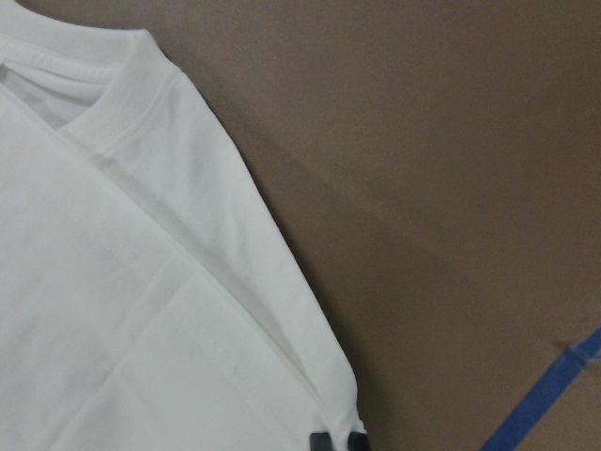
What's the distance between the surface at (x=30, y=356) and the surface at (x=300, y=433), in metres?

around 0.140 metres

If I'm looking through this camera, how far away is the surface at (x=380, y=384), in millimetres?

around 185 millimetres

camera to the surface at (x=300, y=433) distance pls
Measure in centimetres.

around 16.9 centimetres

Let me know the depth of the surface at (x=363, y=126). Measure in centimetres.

around 19.1 centimetres

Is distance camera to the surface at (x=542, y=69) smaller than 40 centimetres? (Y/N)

Y

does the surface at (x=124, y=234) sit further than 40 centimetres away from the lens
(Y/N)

N

